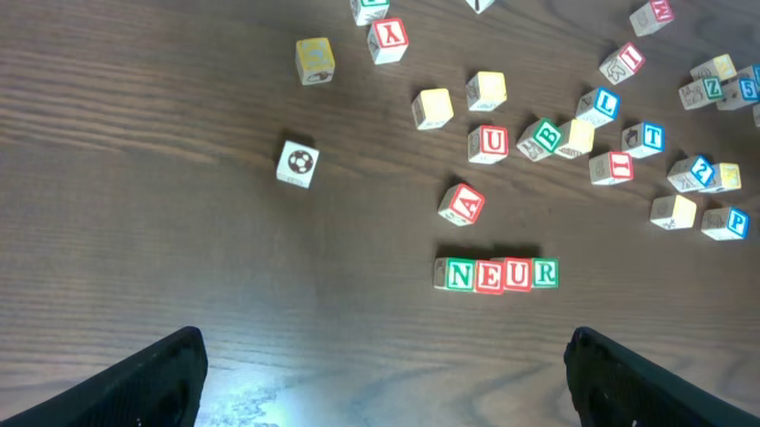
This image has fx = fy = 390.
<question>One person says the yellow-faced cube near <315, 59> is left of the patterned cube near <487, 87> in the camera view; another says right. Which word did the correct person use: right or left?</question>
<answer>left</answer>
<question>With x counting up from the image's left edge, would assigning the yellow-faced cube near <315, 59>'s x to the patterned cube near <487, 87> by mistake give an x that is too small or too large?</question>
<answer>too small</answer>
